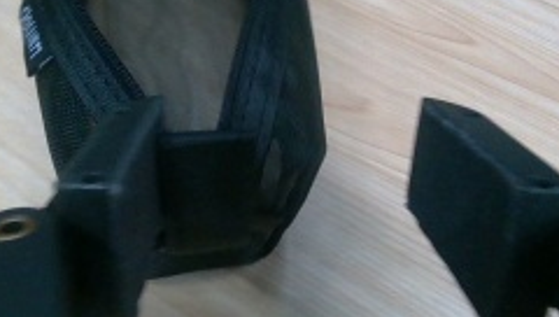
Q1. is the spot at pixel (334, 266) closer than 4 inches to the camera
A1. no

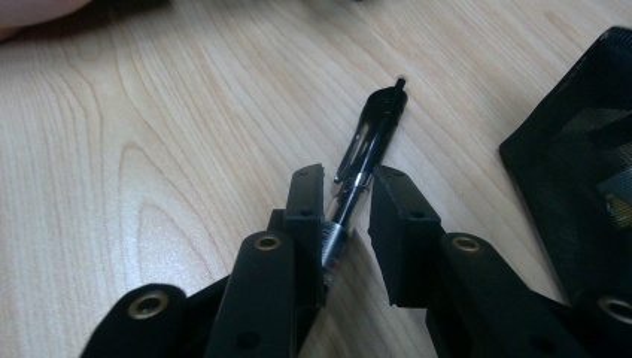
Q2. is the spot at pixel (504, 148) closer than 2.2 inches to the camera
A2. no

